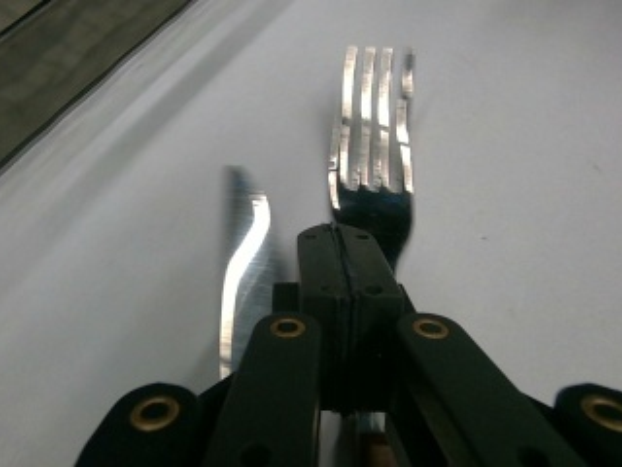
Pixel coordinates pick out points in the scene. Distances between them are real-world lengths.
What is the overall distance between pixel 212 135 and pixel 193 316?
5.8cm

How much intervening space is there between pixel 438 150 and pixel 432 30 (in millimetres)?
57

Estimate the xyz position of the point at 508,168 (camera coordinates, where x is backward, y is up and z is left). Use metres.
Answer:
(-0.136, 0.021, -0.063)

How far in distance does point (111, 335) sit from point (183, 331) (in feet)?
0.058

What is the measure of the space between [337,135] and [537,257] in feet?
0.224

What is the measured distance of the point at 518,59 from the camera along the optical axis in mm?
159

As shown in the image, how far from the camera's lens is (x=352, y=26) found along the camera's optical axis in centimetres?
16.0

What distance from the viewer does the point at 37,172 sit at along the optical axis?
0.122 metres

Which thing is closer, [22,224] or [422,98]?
[22,224]

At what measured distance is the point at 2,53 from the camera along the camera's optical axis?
0.341ft

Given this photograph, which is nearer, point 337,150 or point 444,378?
point 444,378

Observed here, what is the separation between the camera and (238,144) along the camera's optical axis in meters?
0.132

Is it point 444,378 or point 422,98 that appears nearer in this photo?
point 444,378

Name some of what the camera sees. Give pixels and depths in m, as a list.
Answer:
- knife [241,273]: 0.113 m
- fork [370,127]: 0.126 m

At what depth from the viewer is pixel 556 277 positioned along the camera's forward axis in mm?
121

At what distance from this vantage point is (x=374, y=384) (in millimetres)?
76

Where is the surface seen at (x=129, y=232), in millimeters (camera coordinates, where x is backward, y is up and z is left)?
(-116, 0, 51)

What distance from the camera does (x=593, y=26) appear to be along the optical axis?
17.1 cm
